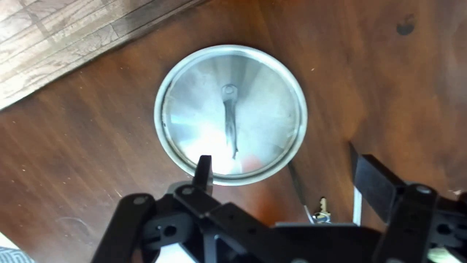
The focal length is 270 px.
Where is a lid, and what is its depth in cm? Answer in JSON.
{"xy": [231, 108], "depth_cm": 30.7}
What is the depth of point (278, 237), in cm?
7.9
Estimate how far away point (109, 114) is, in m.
0.35
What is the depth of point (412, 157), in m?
0.37
